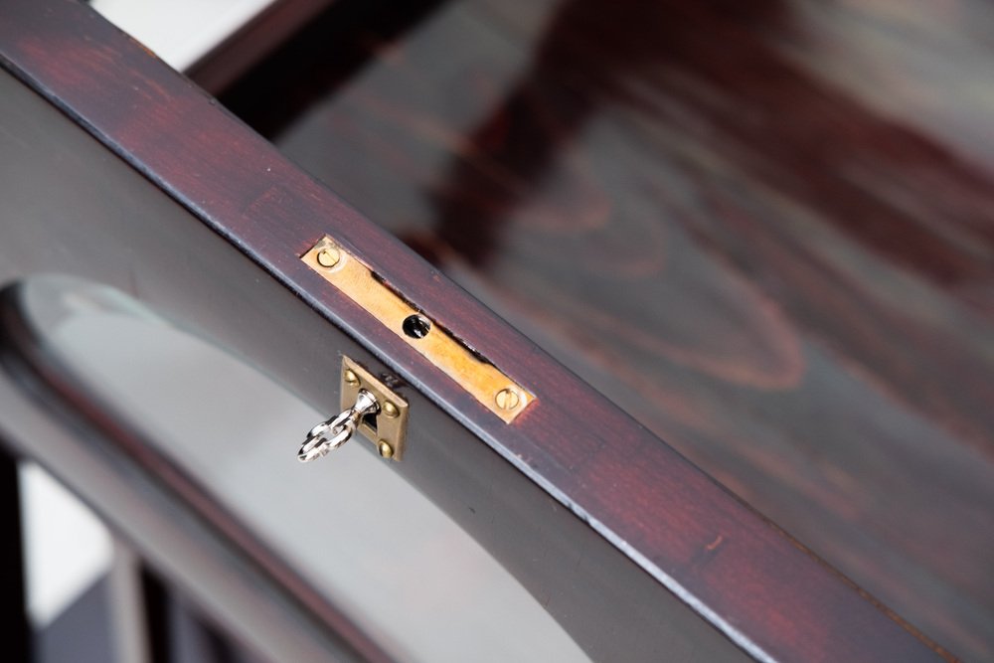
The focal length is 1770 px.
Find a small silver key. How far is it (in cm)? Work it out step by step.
Pixel: (337, 428)
Opposite edges: (297, 459), (375, 397)
Size in the image = sqrt((375 - 297)^2 + (459 - 397)^2) = 100 px
True size: about 2.1 cm
Distance = focal length * true size / size in the image = 1770 * 2.1 / 100 = 37.2 cm
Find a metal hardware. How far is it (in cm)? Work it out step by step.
Pixel: (417, 332)
Opposite edges: (312, 247), (521, 412)
Size in the image = sqrt((521 - 312)^2 + (412 - 247)^2) = 266 px
True size: about 5.4 cm
Distance = focal length * true size / size in the image = 1770 * 5.4 / 266 = 35.9 cm
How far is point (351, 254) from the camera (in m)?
0.369
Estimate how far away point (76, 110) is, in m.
0.381
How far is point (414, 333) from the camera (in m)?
0.362
